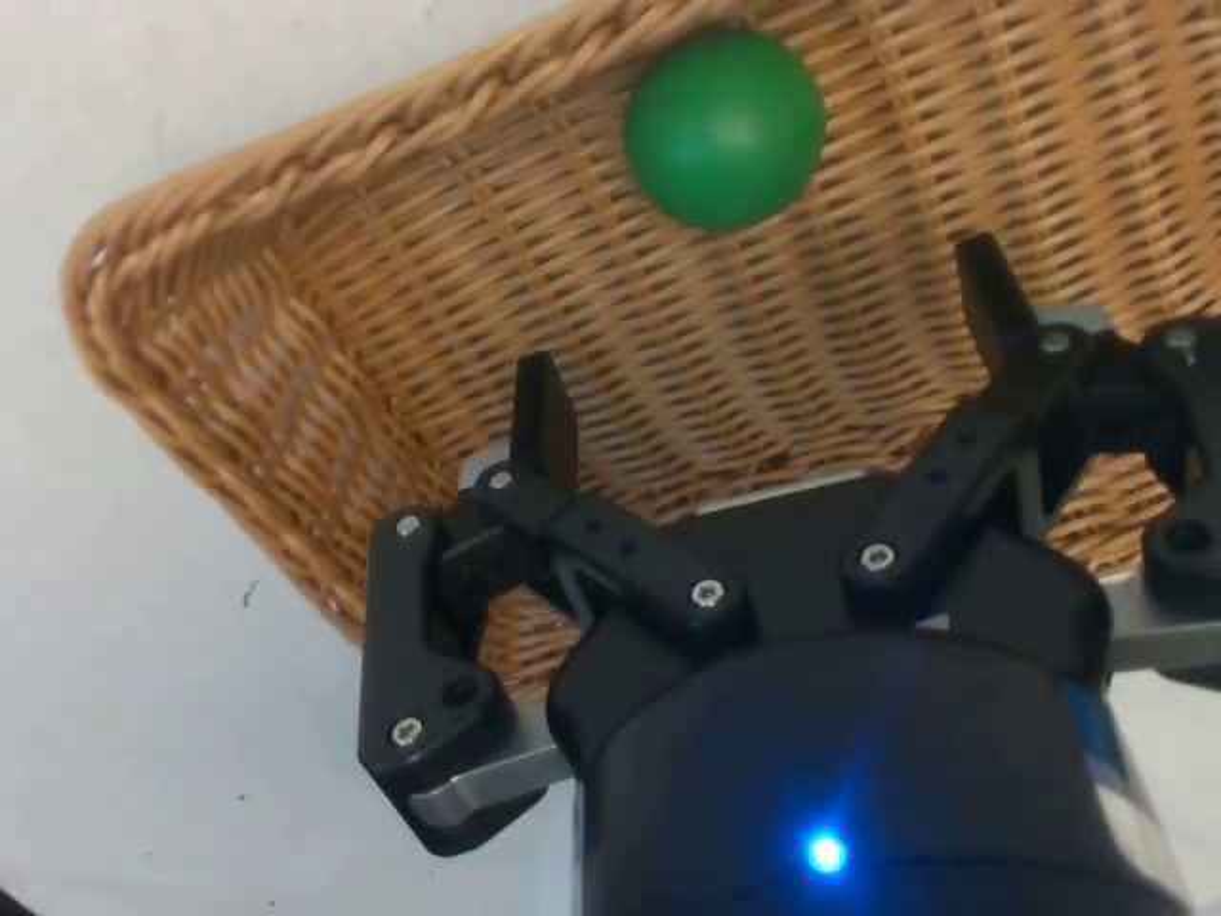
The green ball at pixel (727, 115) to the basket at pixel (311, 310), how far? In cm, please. roughly 13.5cm
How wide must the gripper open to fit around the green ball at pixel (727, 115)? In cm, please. Something like 4.2cm.
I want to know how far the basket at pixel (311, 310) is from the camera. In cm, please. I'd estimate 32.0cm.
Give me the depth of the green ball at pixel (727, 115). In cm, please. 24.3cm from the camera.
